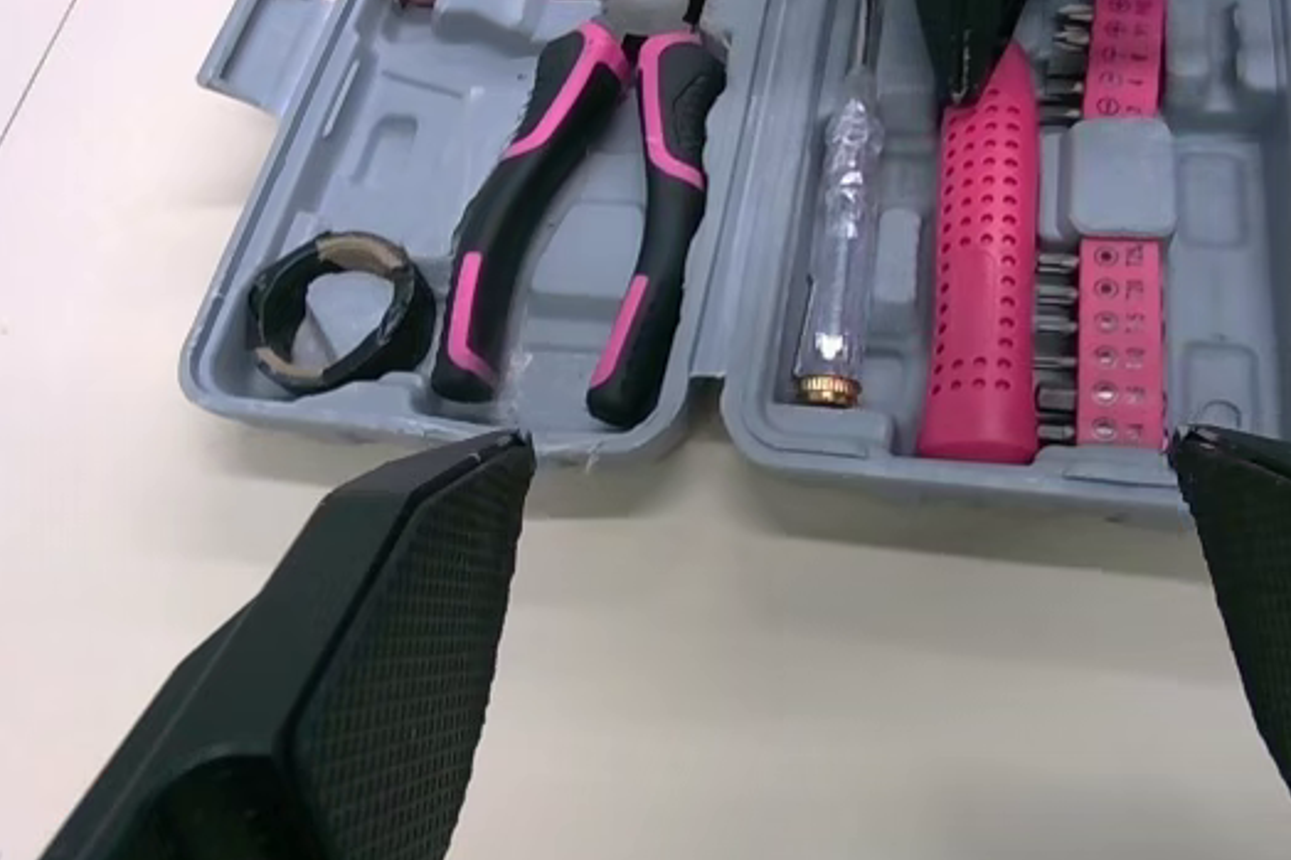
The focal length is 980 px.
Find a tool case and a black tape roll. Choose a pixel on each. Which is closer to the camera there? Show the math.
Tool case: at (397, 102), depth ≈ 25.7 cm
Black tape roll: at (397, 343), depth ≈ 21.6 cm
Comparison: 21.6 < 25.7
Answer: black tape roll
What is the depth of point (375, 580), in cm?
6.6
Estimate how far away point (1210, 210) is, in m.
0.20
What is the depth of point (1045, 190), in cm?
20.7
